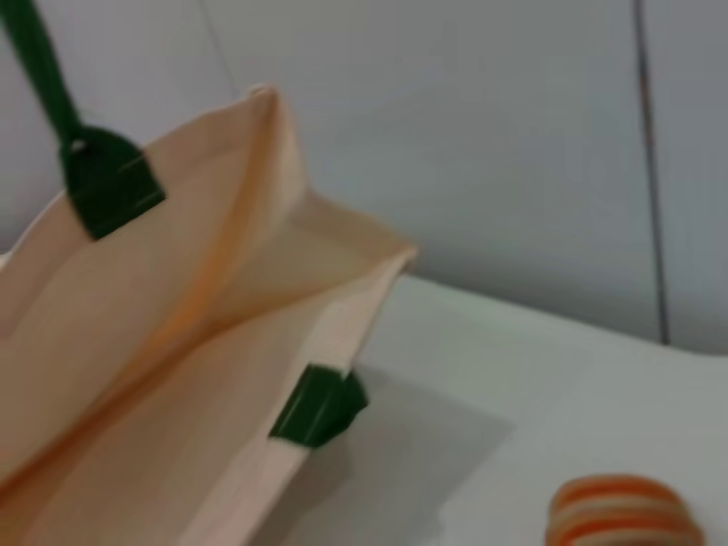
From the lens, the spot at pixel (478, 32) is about 45.4 centimetres away.
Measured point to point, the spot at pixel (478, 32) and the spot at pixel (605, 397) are 24.6 centimetres apart.
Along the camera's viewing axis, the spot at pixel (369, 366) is 48.9 centimetres out.
